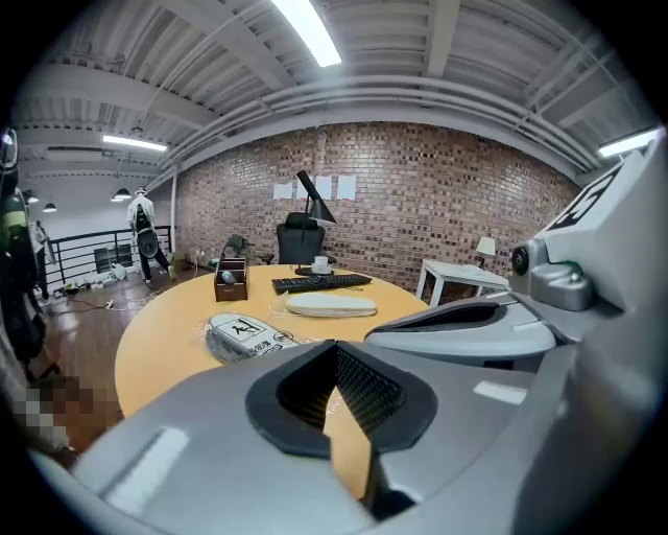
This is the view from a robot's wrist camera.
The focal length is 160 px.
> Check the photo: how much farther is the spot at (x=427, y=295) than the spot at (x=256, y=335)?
1.45 m
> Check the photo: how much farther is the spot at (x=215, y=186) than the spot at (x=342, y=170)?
0.64 m
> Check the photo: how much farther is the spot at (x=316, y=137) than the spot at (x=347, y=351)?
1.65 m
